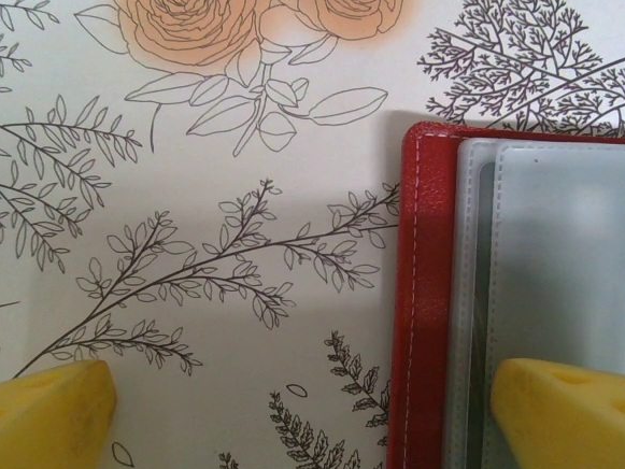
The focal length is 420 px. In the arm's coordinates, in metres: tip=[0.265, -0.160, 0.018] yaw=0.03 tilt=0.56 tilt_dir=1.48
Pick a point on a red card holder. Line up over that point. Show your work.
Red card holder: at (431, 142)
Going straight down, the gripper lands at: (318, 370)
Error right in the picture ≈ 0.027 m
Error up in the picture ≈ 0.052 m
Picture right, in the arm's axes = (cos(yaw), sin(yaw)) = (cos(0.03), sin(0.03)) = (1.000, 0.030)
Picture up, in the arm's axes = (-sin(yaw), cos(yaw)) = (-0.030, 1.000)
Move = error right × picture right + error up × picture up = 0.027 × (1.000, 0.030) + 0.052 × (-0.030, 1.000) = (0.025, 0.053) m
Goal = tip + move = (0.265, -0.160) + (0.025, 0.053) = (0.290, -0.107) m
Distance to move = √(0.025² + 0.053²) = 0.059 m
Lined up to begin with (within 0.02 m)? 0.059 ≥ 0.02, so no
